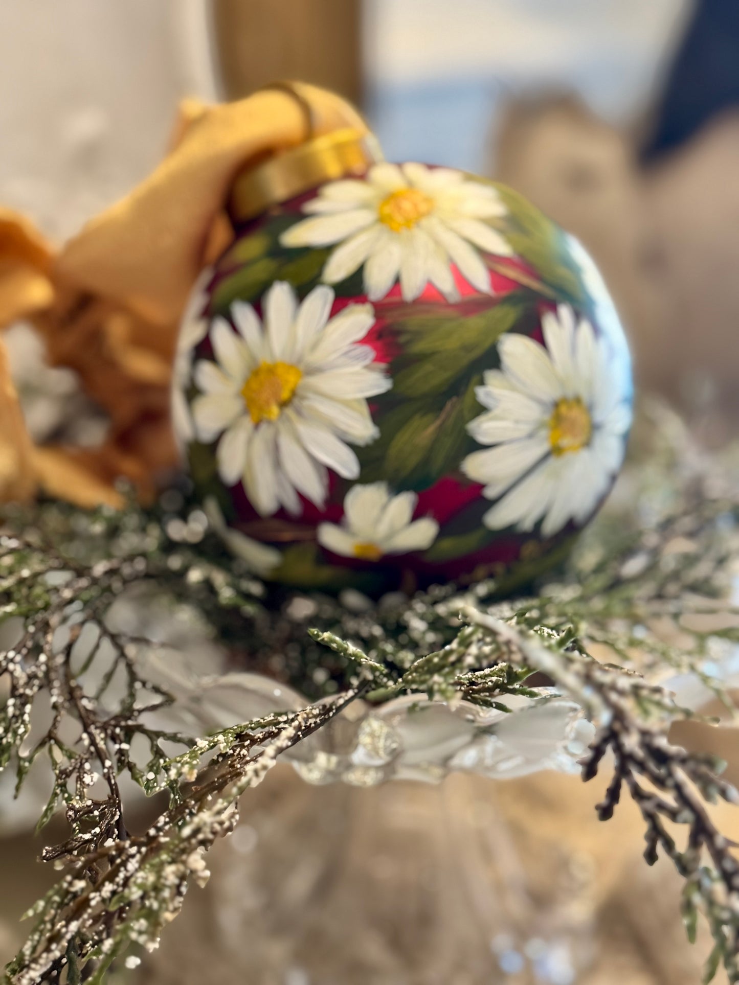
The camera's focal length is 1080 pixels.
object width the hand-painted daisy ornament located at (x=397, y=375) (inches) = 3.0
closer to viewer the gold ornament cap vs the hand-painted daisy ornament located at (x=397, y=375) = hand-painted daisy ornament
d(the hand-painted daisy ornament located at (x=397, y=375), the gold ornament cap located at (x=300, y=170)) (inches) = 2.0
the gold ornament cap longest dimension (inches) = 1.2
